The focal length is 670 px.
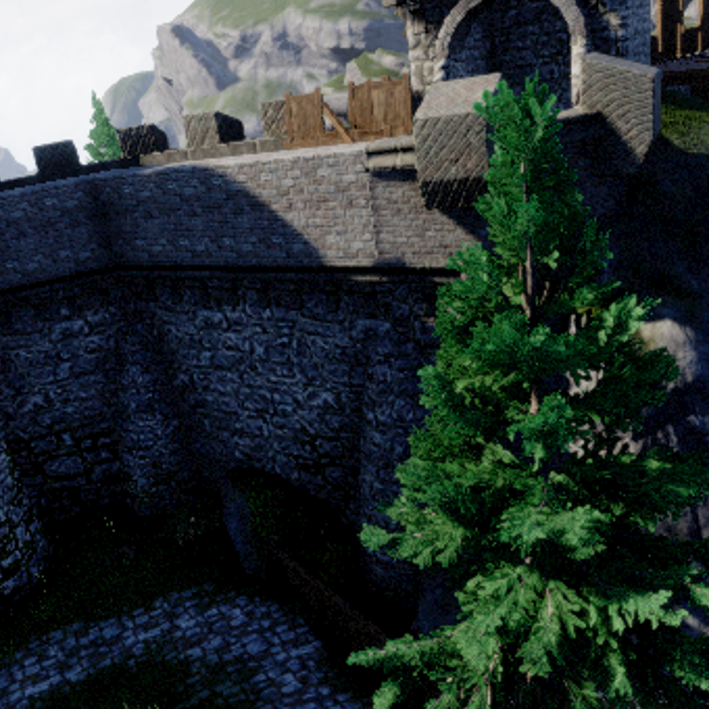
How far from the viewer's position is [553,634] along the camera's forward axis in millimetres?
9062

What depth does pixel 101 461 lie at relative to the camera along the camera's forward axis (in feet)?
68.7

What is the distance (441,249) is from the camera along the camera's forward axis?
46.8 ft

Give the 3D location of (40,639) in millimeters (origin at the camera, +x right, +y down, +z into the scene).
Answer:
(-7979, 7201, 16157)

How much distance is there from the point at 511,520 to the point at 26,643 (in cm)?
1355

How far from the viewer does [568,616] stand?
921 centimetres

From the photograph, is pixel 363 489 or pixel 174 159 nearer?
pixel 363 489

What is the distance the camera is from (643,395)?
31.4 ft

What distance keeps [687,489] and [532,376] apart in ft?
8.43

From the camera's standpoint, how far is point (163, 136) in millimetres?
22103

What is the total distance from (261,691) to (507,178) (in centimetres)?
1129

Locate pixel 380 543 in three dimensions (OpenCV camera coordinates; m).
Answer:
(0.33, 2.96, 10.96)

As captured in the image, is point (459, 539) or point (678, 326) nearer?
point (459, 539)

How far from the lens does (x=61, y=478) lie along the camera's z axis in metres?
20.7

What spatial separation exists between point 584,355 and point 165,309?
1326 centimetres

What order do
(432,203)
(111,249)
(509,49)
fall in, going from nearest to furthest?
(432,203) < (111,249) < (509,49)

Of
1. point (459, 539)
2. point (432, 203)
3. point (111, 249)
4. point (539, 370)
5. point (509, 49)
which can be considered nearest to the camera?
point (539, 370)

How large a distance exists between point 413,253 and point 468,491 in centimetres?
629

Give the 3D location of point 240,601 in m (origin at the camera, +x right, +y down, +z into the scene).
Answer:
(-2.98, 6.25, 17.03)

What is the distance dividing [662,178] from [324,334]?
796cm

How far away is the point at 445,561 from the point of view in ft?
34.5

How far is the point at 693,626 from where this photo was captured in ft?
45.1

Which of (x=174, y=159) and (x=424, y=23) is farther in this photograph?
(x=174, y=159)
